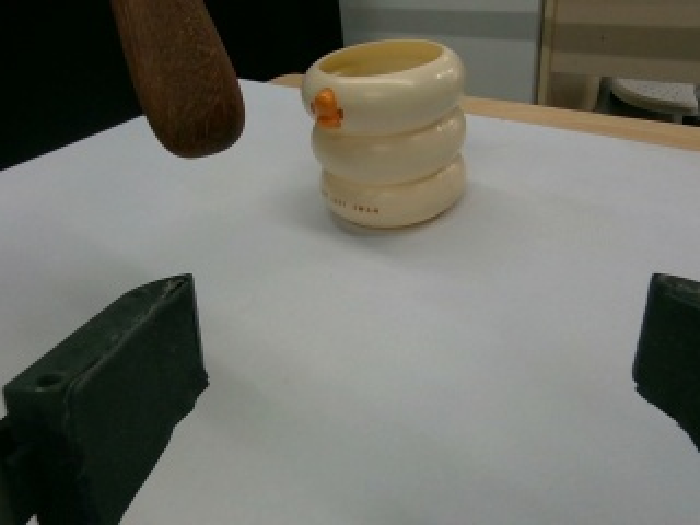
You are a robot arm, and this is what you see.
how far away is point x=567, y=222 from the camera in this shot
29.5 cm.
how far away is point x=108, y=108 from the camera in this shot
96.0 cm.
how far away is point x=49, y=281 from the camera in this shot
32.8 cm.
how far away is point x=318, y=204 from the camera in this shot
35.8 cm.
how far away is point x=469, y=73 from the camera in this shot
152.3 cm.
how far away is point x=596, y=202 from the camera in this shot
30.6 cm.
